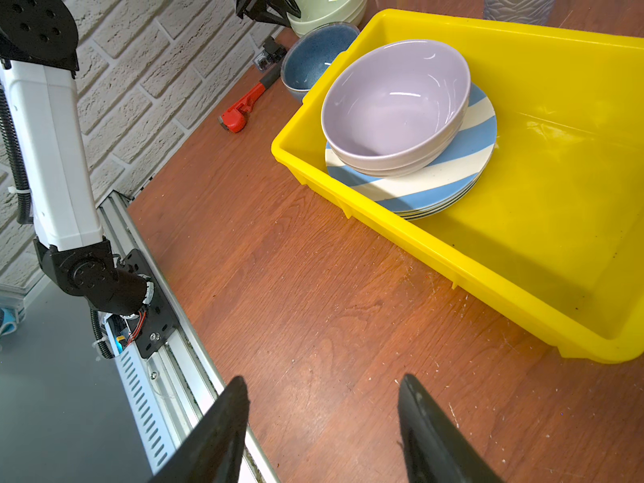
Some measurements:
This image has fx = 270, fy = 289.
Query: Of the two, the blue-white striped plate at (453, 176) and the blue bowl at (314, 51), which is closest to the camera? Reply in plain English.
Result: The closer one is the blue-white striped plate.
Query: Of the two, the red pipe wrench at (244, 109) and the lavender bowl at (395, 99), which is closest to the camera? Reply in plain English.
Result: The closer one is the lavender bowl.
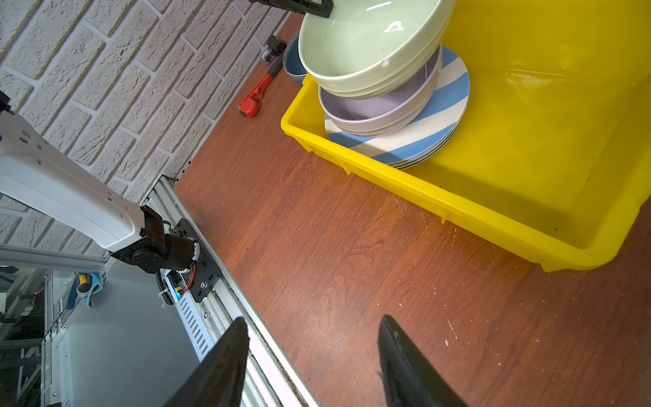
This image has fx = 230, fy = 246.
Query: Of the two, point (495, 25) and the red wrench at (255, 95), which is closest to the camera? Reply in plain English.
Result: The closer one is point (495, 25).
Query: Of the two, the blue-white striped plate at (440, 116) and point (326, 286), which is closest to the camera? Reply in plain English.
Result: The closer one is the blue-white striped plate at (440, 116).
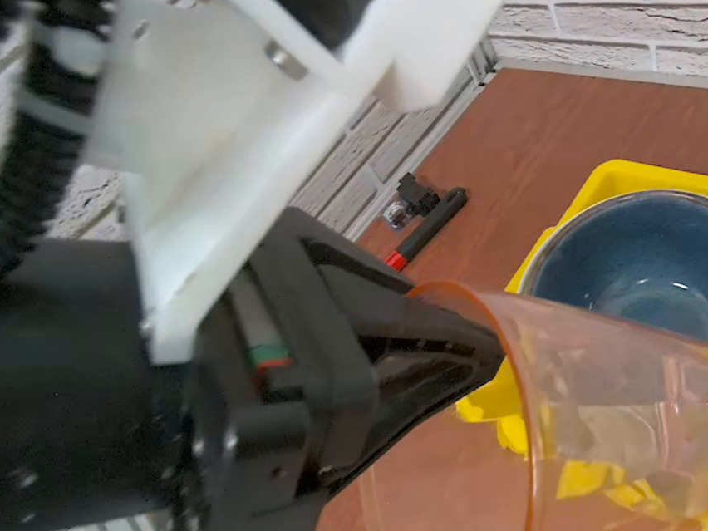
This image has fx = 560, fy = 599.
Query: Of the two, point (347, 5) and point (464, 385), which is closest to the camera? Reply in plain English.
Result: The closer one is point (347, 5).
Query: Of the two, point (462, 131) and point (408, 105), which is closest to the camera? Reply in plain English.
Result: The closer one is point (408, 105).
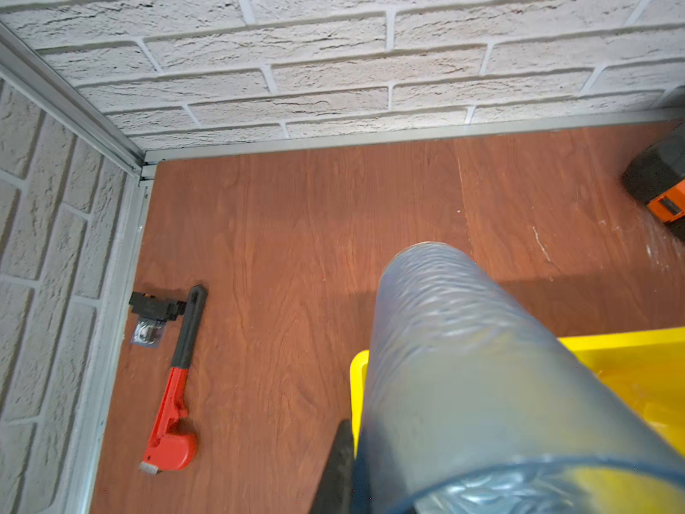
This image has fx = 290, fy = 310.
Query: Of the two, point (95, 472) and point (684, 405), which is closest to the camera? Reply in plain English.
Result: The closer one is point (684, 405).
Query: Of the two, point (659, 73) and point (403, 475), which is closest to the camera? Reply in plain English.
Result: The closer one is point (403, 475).
